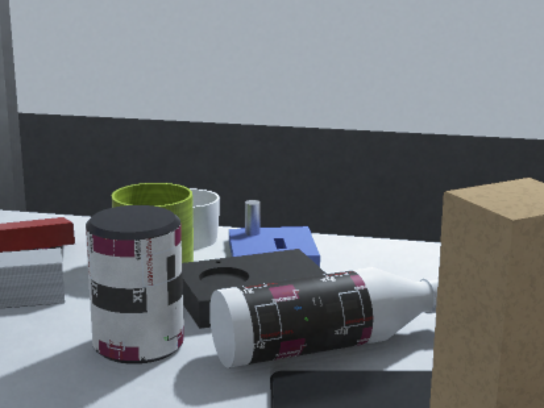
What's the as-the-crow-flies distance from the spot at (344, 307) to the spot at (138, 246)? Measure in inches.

6.5

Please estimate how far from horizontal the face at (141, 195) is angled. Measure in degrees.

90

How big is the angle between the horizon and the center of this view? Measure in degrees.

18

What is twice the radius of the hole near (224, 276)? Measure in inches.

1.8

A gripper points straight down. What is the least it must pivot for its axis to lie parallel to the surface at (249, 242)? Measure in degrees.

90

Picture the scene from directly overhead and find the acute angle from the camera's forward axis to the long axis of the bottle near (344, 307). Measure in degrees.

68

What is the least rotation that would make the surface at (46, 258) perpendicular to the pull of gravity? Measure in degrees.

2

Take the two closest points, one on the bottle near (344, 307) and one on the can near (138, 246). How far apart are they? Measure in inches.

0.9

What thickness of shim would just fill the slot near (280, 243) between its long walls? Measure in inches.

0.4

